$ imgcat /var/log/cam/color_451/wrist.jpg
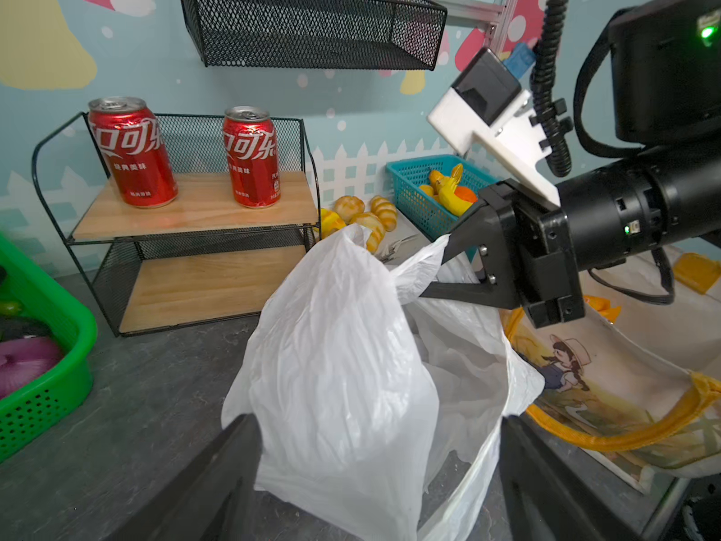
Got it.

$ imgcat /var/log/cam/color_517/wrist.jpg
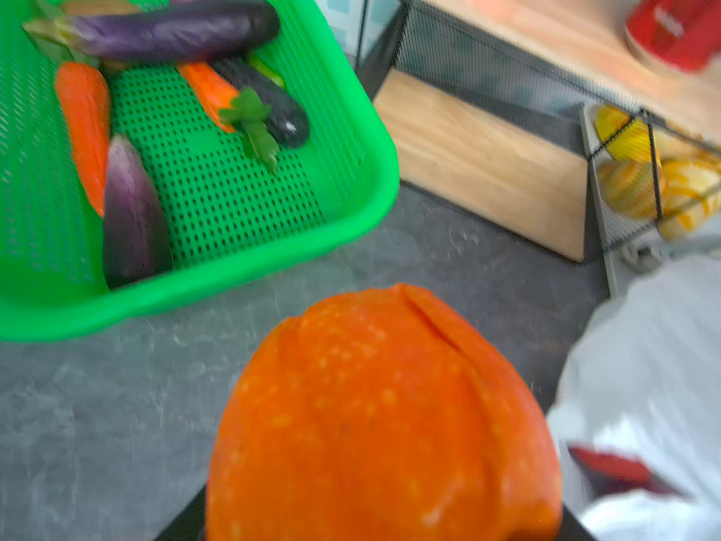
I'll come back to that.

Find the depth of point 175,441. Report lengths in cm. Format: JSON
{"value_cm": 22.6}
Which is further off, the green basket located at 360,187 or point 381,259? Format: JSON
{"value": "point 381,259"}
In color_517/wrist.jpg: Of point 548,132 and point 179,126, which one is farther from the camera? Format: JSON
{"value": "point 548,132"}
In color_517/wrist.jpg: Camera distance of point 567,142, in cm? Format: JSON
{"value_cm": 39.9}
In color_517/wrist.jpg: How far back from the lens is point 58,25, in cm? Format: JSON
{"value_cm": 26.4}
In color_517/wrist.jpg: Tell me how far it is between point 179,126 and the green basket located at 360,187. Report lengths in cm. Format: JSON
{"value_cm": 20.6}
